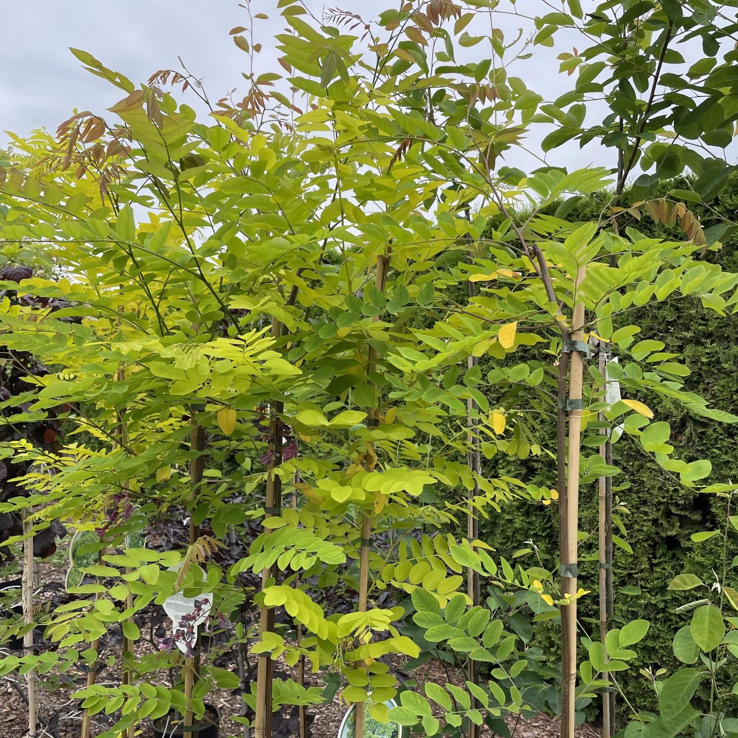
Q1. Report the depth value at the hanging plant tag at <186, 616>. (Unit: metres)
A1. 1.82 m

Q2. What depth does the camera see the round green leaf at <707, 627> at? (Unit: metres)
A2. 1.42 m

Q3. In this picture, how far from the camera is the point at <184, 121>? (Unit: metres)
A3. 1.49 m

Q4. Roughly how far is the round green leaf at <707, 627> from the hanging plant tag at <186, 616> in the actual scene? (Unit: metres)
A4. 1.04 m

